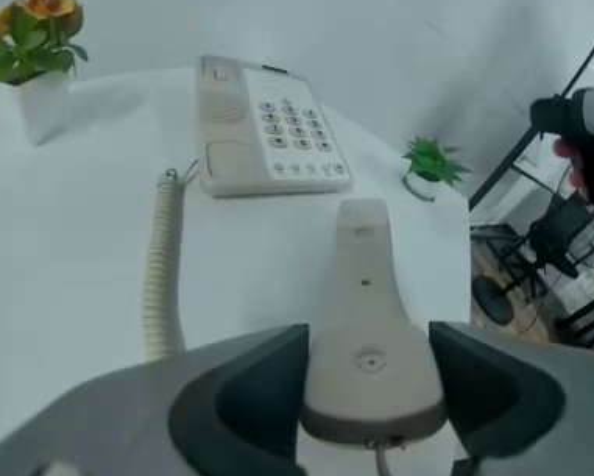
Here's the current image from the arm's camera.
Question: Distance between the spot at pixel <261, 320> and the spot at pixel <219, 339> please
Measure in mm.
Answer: 30 millimeters

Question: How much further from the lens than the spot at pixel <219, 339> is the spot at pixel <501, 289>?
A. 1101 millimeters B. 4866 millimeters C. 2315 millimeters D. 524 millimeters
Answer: A

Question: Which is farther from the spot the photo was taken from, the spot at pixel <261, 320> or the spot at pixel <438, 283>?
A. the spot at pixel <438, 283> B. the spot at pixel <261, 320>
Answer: A

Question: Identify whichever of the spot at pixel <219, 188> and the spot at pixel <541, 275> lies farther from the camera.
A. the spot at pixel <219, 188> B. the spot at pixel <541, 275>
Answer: B

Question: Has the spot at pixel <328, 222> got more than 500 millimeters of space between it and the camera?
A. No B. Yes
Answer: A

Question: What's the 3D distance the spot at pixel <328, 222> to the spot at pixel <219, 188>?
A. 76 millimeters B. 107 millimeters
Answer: B

